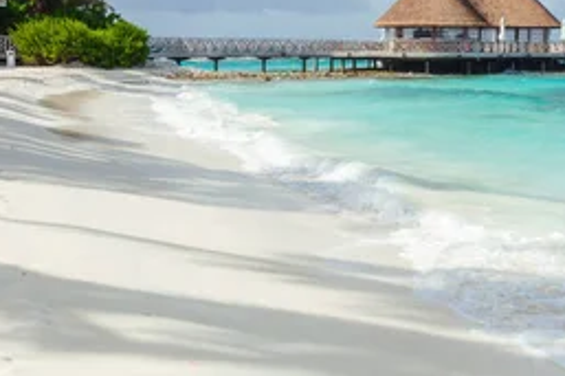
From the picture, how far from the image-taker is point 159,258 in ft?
19.1

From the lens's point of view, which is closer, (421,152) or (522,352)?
(522,352)

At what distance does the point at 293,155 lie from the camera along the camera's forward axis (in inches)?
514

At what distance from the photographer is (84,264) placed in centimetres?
544

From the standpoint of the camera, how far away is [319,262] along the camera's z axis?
614 centimetres

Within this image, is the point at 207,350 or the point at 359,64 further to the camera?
the point at 359,64

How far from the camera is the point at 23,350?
384cm

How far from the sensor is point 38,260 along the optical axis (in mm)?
5425

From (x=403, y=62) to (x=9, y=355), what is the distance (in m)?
51.2

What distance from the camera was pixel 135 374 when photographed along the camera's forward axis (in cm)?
371

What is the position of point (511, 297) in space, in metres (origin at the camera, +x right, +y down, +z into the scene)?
(1.39, 0.67, 5.46)

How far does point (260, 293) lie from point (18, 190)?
3547mm

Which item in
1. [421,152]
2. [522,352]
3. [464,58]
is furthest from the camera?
[464,58]

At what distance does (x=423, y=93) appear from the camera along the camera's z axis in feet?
117

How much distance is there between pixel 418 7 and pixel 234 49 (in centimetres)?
1234

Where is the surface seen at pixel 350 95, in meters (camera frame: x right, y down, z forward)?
(2.63, -3.56, 34.07)

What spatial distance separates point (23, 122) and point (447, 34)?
43014 millimetres

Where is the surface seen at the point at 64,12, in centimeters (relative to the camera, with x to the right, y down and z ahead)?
(-987, -799, 4009)

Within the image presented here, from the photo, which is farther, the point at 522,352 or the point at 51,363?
the point at 522,352

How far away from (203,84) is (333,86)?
6.16 meters

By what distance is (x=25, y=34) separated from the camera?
34697mm

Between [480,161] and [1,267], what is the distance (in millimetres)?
9801

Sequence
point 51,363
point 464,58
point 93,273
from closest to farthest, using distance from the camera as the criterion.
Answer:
point 51,363 → point 93,273 → point 464,58
